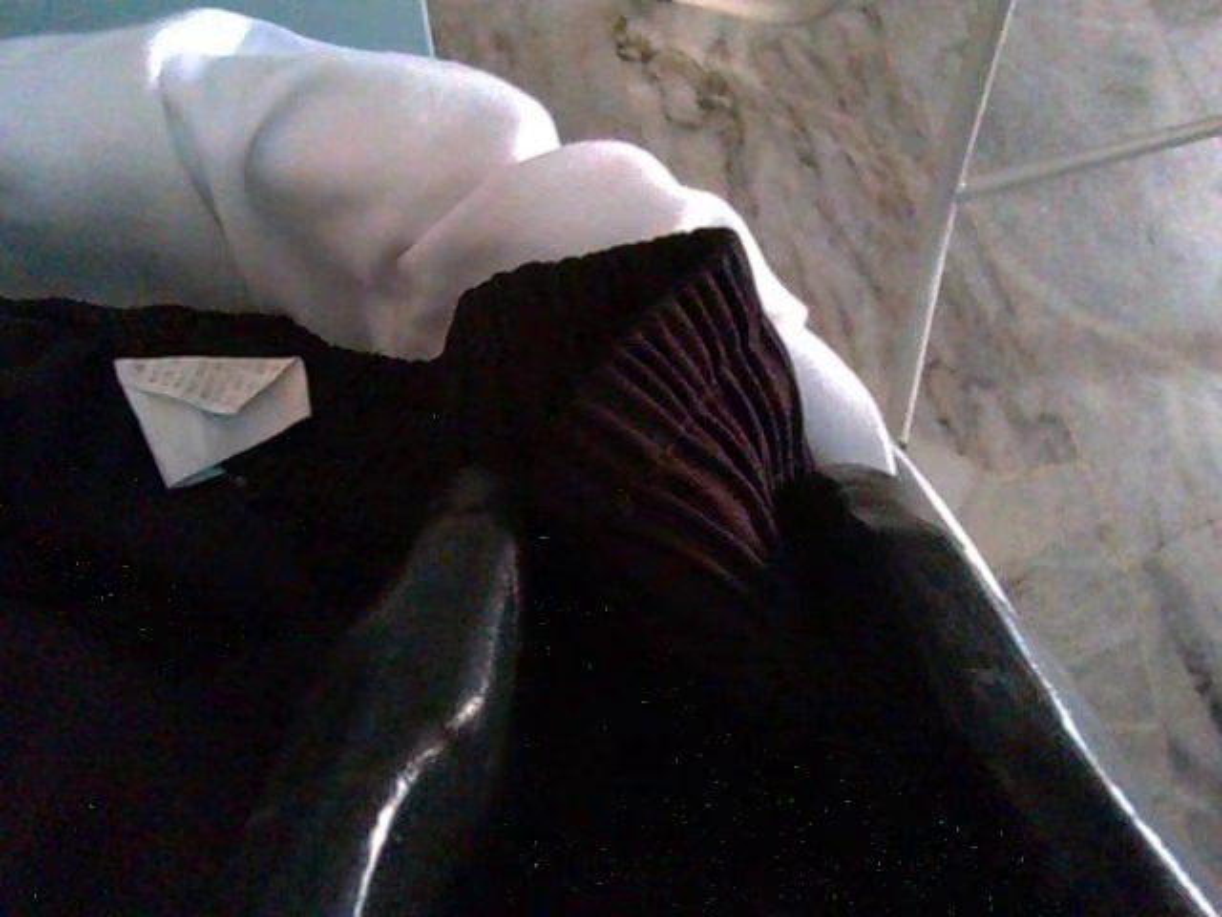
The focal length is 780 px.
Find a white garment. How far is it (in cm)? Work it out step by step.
Position in the image: (159, 123)
Edge pixels: (426, 357), (483, 72)
Apparent size = √((483 − 426)² + (357 − 72)²) = 291 px
True size ≈ 4.8 cm
Distance = focal length × true size ÷ apparent size = 780 × 4.8 ÷ 291 = 12.9 cm
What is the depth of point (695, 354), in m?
0.087
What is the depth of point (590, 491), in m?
0.077
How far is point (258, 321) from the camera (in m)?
0.137
